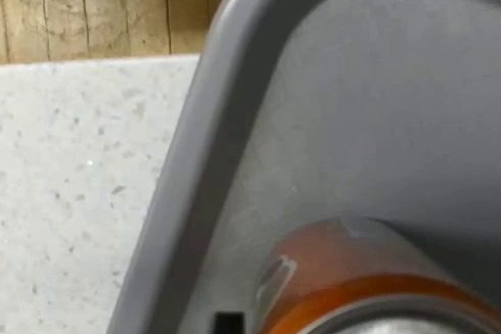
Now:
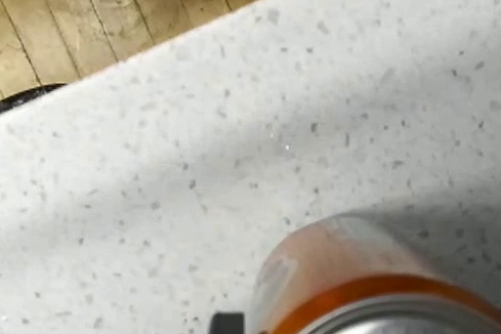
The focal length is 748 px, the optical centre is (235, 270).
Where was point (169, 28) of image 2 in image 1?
[108, 47]
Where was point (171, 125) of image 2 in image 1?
out of view
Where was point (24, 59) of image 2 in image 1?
out of view
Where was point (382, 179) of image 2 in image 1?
out of view
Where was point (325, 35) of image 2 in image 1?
out of view
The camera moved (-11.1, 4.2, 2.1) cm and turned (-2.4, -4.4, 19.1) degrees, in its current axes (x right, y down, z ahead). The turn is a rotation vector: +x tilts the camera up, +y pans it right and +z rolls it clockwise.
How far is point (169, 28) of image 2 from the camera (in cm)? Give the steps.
In image 1: (108, 47)
Lens distortion: small
Corrected for the turn = (108, 47) rotated by (2.4, 4.4, -19.1) degrees = (94, 61)
Disparity in x = 94 - 169 = -75 px
Pixels from centre = 94 - 235 = -141 px
Depth = (focal length * move right - pixels from centre * move ahead) / disparity = (748 * (-11.1) - (-141) * 2.1) / (-75) = (-8302.8 - (-296.1)) / (-75) = -8006.7 / (-75) = 106.8 cm
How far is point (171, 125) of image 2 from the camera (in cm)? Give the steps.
In image 1: out of view, so can't triangulate
Estimated depth: about 23.0 cm
